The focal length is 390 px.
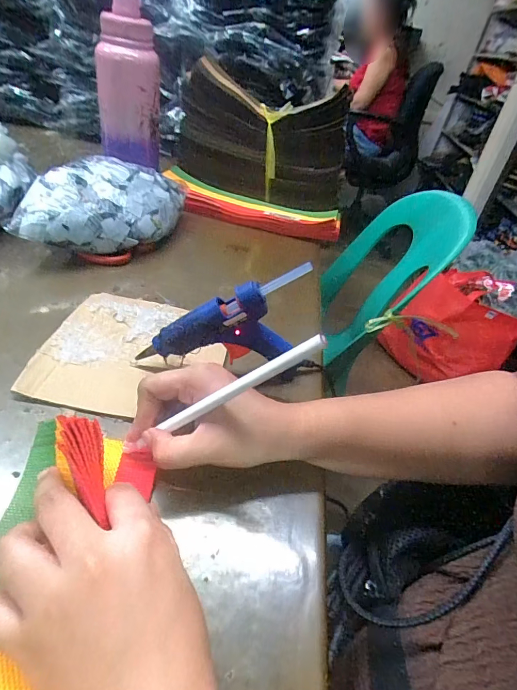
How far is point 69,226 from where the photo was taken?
0.44 metres

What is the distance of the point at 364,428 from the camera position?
0.945ft

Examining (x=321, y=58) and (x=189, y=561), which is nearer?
(x=189, y=561)

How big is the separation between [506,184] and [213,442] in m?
2.15

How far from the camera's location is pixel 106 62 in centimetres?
56.7

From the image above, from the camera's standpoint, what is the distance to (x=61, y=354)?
34.6cm

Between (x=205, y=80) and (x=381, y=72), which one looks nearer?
(x=205, y=80)

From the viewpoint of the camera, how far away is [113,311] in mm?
404

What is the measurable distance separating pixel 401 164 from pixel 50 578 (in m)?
2.90

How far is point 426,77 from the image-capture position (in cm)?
204.2

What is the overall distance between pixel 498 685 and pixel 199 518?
17.7 centimetres

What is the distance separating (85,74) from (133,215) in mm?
538

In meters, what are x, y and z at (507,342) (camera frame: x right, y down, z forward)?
(0.898, -0.010, 1.412)

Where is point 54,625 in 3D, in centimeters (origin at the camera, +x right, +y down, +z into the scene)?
(-8.3, 11.4, 16.0)

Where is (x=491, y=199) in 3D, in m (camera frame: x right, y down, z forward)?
(1.132, -0.704, 1.897)

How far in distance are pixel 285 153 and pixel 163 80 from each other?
0.32 metres

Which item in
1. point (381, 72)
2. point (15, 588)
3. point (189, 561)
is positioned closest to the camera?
point (15, 588)

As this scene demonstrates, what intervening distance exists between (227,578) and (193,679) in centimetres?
7.7

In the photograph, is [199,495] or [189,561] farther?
[199,495]

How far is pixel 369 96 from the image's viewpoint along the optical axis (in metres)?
2.08

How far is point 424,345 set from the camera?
143.3cm

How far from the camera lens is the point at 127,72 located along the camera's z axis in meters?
0.57

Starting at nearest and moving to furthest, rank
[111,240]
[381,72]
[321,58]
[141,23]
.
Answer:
[111,240] < [141,23] < [321,58] < [381,72]
